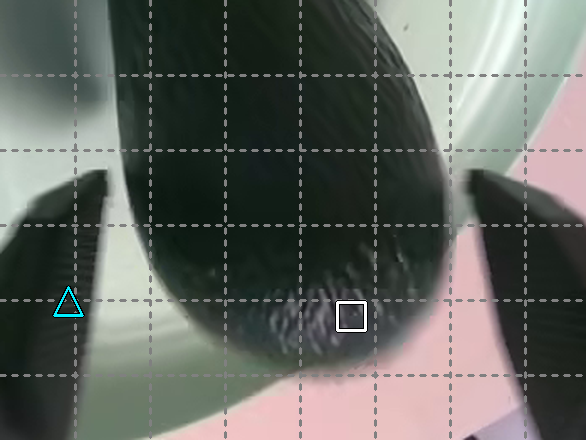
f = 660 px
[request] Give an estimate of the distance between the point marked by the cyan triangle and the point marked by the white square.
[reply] 4.5 cm
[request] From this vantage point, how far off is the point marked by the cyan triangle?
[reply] 9.7 cm
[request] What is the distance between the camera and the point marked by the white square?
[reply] 11.0 cm
